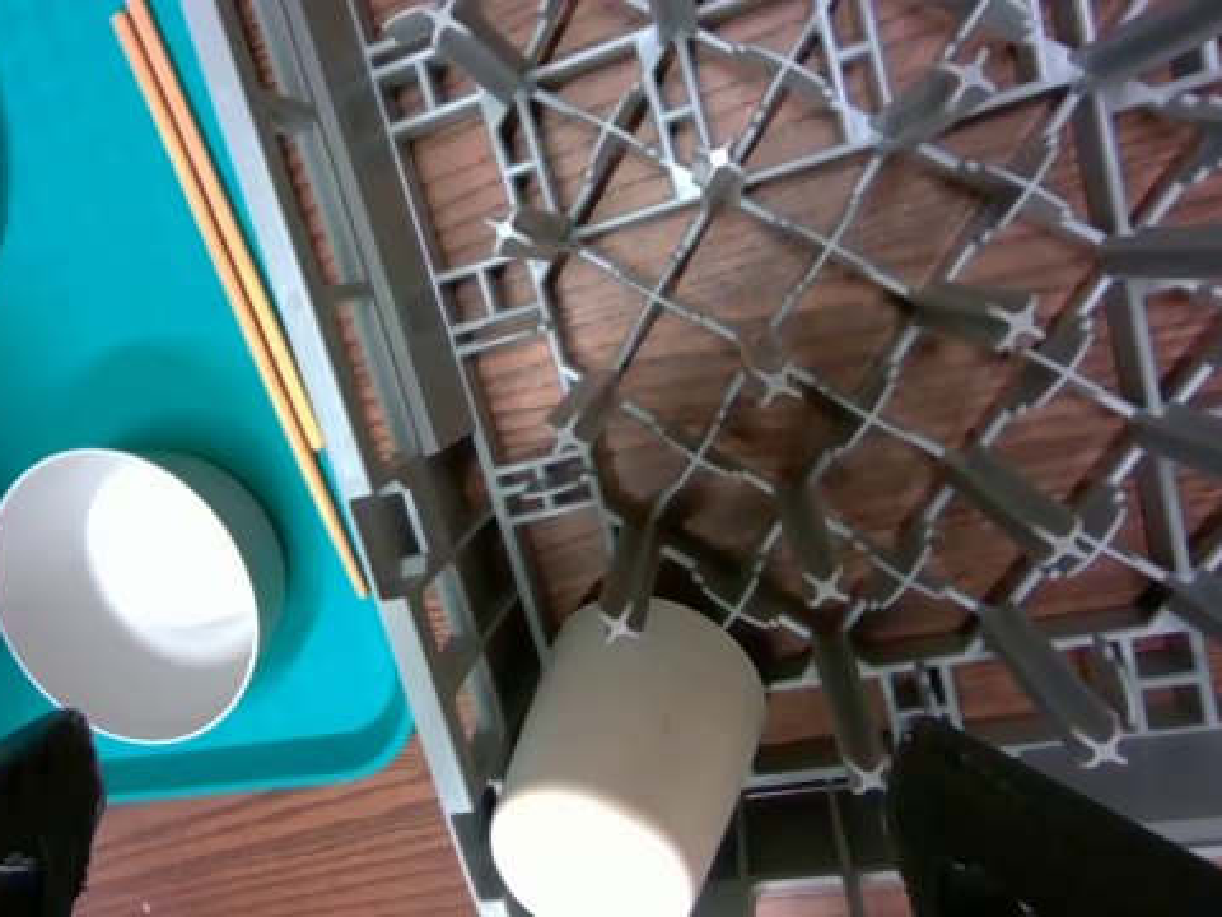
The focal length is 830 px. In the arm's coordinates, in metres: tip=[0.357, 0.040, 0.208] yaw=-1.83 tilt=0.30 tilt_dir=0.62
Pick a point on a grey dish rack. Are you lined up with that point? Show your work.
Grey dish rack: at (1195, 767)
Where the gripper would land: (630, 418)
Gap right in the image: about 0.175 m
Gap up in the image: about -0.093 m
Image right, in the arm's axes = (cos(yaw), sin(yaw)) = (cos(-1.83), sin(-1.83)) = (-0.256, -0.967)
Image up, in the arm's axes = (-sin(yaw), cos(yaw)) = (0.967, -0.256)
Move = gap right * image right + gap up * image up = 0.175 * (-0.256, -0.967) + (-0.093) * (0.967, -0.256) = (-0.135, -0.145) m
Goal = tip + move = (0.357, 0.040) + (-0.135, -0.145) = (0.222, -0.105) m
Distance to move = sqrt((-0.135)^2 + (-0.145)^2) = 0.198 m
Lined up (within 0.02 m)? 0.198 >= 0.02, so no
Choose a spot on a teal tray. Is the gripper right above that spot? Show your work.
Teal tray: at (80, 352)
Where the gripper would land: (630, 418)
Gap right in the image: about -0.232 m
Gap up in the image: about 0.015 m
Image right, in the arm's axes = (cos(yaw), sin(yaw)) = (cos(-1.83), sin(-1.83)) = (-0.256, -0.967)
Image up, in the arm's axes = (-sin(yaw), cos(yaw)) = (0.967, -0.256)
Move = gap right * image right + gap up * image up = -0.232 * (-0.256, -0.967) + 0.015 * (0.967, -0.256) = (0.074, 0.221) m
Goal = tip + move = (0.357, 0.040) + (0.074, 0.221) = (0.431, 0.261) m
Distance to move = sqrt(0.074^2 + 0.221^2) = 0.233 m
Lined up (within 0.02 m)? 0.233 >= 0.02, so no
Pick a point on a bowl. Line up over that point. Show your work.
Bowl: at (136, 576)
Where the gripper would land: (630, 418)
Gap right in the image: about -0.209 m
Gap up in the image: about -0.080 m
Image right, in the arm's axes = (cos(yaw), sin(yaw)) = (cos(-1.83), sin(-1.83)) = (-0.256, -0.967)
Image up, in the arm's axes = (-sin(yaw), cos(yaw)) = (0.967, -0.256)
Move = gap right * image right + gap up * image up = -0.209 * (-0.256, -0.967) + (-0.080) * (0.967, -0.256) = (-0.024, 0.223) m
Goal = tip + move = (0.357, 0.040) + (-0.024, 0.223) = (0.333, 0.263) m
Distance to move = sqrt((-0.024)^2 + 0.223^2) = 0.224 m
Already lined up (within 0.02 m)? 0.224 >= 0.02, so no
